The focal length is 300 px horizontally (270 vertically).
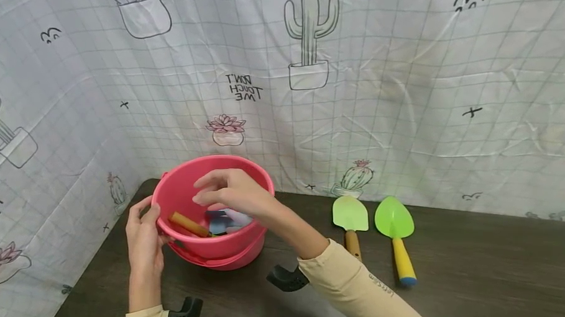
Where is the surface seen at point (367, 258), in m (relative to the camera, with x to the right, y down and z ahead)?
(0.156, 0.208, 0.580)

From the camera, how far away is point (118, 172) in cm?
65.4

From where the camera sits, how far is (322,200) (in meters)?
0.685

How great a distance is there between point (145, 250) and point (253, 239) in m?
0.168

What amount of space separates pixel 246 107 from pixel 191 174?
173mm

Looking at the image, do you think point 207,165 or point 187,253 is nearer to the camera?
point 187,253

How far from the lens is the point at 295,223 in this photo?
1.179ft

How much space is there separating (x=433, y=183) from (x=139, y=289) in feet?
1.806

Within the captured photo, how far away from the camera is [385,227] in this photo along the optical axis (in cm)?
62.3

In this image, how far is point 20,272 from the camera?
416mm

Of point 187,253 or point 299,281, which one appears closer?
point 299,281

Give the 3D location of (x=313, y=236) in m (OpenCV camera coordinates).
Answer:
(0.035, 0.102, 0.356)

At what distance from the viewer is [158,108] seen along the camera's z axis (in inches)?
22.33

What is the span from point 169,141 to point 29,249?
33.8 centimetres

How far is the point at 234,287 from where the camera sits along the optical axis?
0.532 meters

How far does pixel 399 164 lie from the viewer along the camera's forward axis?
0.601m

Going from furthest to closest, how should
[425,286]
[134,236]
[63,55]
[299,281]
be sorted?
1. [425,286]
2. [63,55]
3. [134,236]
4. [299,281]

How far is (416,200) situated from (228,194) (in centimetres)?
44.6

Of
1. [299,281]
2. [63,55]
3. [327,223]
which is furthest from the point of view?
[327,223]

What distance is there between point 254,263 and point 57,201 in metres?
0.381

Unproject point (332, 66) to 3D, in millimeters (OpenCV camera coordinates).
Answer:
(71, -152, 481)

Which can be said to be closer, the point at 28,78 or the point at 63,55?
the point at 28,78

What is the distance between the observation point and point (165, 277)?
1.788 ft
